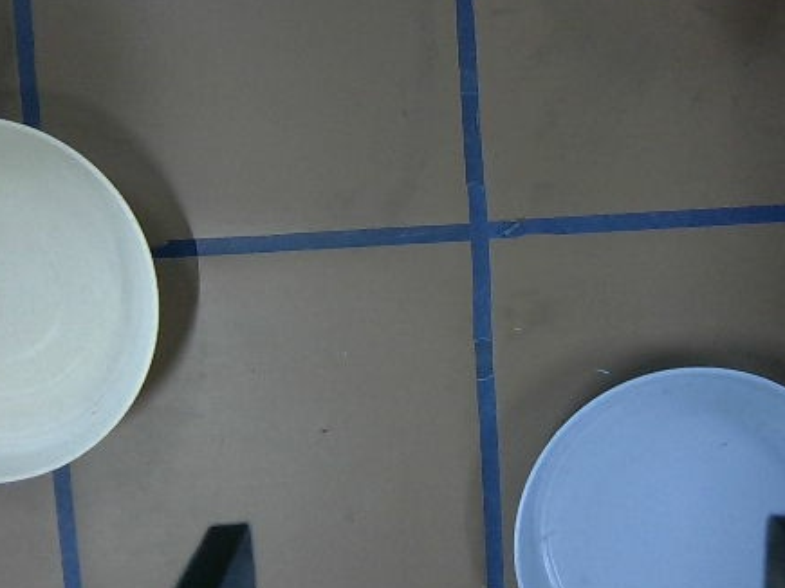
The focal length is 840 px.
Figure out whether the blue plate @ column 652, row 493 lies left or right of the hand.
right
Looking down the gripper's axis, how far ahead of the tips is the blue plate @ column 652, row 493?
304 mm
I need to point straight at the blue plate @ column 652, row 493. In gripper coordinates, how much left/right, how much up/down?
106 mm to the right, then 122 mm down
